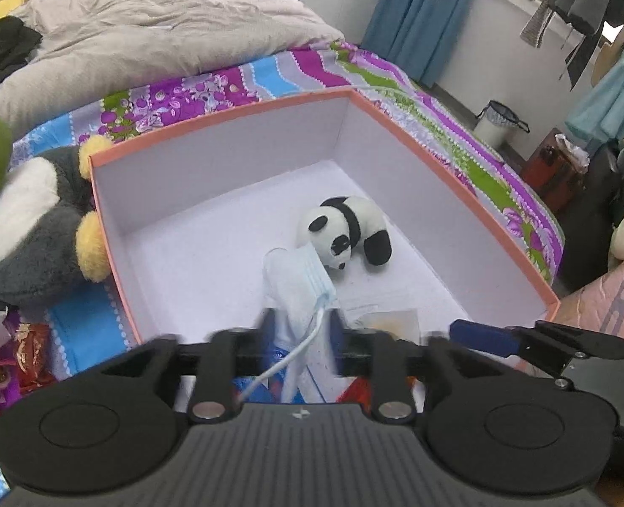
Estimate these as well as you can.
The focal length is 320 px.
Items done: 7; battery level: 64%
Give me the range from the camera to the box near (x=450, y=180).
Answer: The camera is separated from the box near (x=450, y=180) by 29.5 cm.
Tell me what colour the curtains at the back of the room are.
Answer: The curtains are blue.
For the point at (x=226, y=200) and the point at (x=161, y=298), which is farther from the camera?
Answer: Of the point at (x=226, y=200) and the point at (x=161, y=298), the one sitting further away is the point at (x=226, y=200).
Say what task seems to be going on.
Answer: Putting items into or taking them out of a box
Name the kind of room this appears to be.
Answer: A bedroom
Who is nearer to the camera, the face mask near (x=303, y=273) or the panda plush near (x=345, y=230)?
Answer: Comparing how far the face mask near (x=303, y=273) and the panda plush near (x=345, y=230) are from the camera, the nearer is the face mask.
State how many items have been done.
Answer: 7 items have been done.
